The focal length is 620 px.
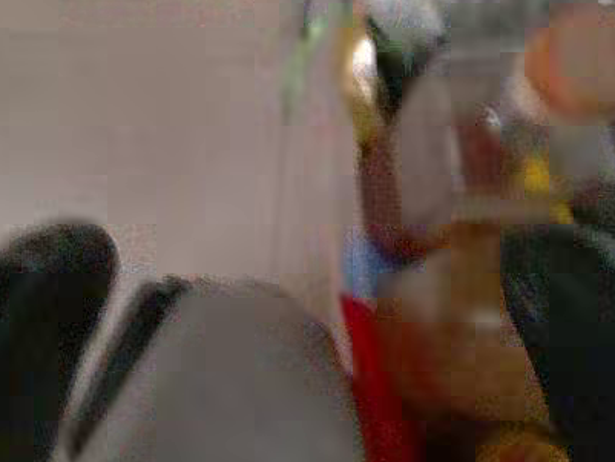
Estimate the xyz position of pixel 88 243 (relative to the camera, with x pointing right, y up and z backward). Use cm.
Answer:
(-3.3, -0.2, -9.2)

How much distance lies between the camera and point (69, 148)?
20.95 inches

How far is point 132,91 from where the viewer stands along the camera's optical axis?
54.7 cm

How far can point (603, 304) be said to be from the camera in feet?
0.258

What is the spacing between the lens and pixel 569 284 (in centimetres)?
8.5

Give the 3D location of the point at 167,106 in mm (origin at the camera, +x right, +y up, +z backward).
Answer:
(-125, 112, -550)

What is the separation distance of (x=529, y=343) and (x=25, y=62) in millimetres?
550

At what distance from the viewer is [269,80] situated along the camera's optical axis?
1.857 ft

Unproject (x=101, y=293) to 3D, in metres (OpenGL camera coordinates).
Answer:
(-0.033, -0.010, -0.100)

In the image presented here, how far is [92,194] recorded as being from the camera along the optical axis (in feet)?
1.736

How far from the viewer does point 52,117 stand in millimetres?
533

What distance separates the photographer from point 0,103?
0.528 metres

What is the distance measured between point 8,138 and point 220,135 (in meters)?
0.187

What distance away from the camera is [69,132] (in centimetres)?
53.4

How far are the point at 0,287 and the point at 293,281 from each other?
0.475 meters
